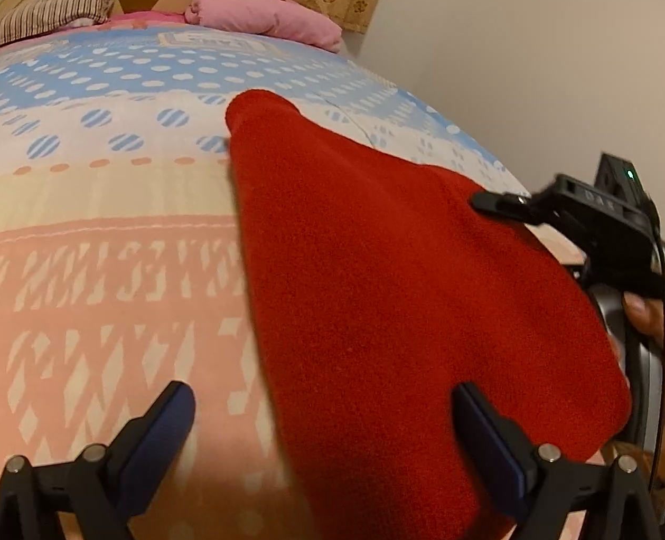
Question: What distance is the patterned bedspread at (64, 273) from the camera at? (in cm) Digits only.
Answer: 10.6

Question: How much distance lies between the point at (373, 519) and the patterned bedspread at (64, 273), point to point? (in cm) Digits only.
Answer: 15.4

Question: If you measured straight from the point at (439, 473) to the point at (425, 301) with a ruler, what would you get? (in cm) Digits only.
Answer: 6.9

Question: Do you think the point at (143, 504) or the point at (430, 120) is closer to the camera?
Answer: point at (143, 504)

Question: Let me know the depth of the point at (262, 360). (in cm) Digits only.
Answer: 11.6

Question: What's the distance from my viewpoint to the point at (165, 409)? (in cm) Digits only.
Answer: 7.8

